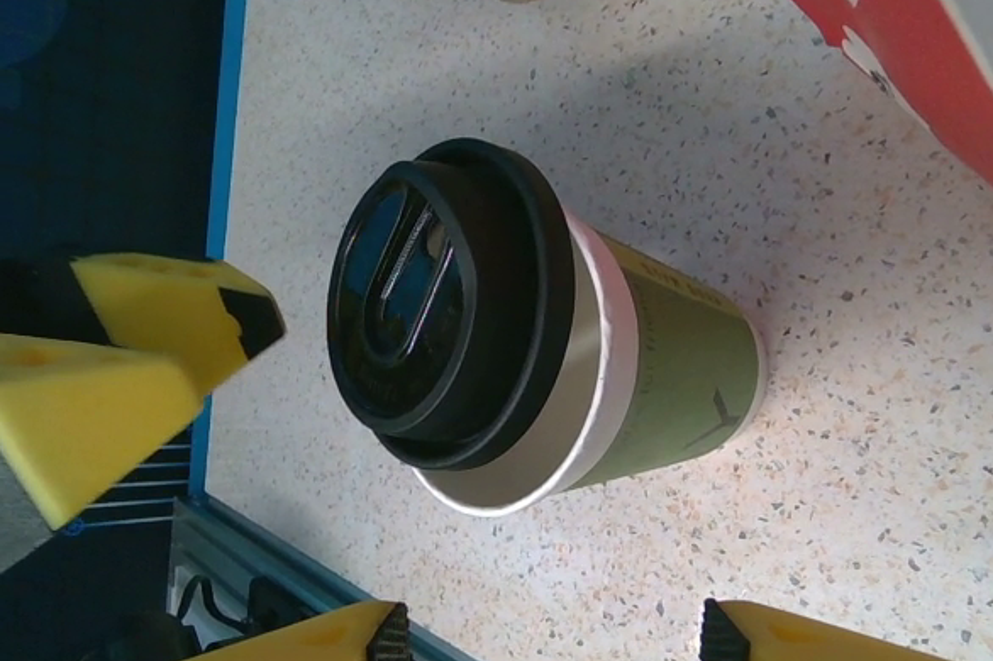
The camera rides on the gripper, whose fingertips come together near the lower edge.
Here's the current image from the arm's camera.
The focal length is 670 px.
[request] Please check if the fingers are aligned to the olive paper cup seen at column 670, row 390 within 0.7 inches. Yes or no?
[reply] no
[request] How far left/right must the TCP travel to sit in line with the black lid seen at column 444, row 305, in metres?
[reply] Just about 0.026 metres to the left.
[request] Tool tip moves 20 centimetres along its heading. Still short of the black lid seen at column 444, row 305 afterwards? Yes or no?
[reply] no
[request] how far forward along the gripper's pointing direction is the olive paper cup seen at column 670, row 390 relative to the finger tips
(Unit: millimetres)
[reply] Approx. 97 millimetres.
